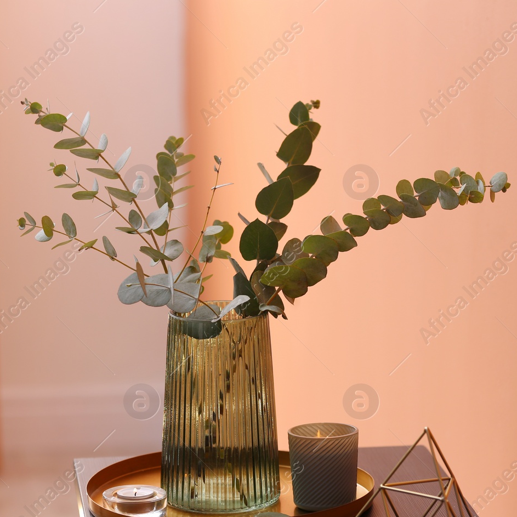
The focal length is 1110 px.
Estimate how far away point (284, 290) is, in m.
1.159
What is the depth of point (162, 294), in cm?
113.9
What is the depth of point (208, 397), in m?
1.149
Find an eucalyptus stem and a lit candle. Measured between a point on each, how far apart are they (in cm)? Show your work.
Eucalyptus stem: at (126, 188), depth ≈ 118.5 cm
Lit candle: at (324, 464), depth ≈ 117.4 cm
Gap across the image ≈ 35.8 cm
Depth gap = 118.5 - 117.4 = 1.1 cm
Straight-line distance = sqrt(gap across the image^2 + depth gap^2) = sqrt(35.8^2 + 1.1^2) = 35.8 cm
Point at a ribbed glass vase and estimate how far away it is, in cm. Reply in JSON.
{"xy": [220, 415], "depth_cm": 114.9}
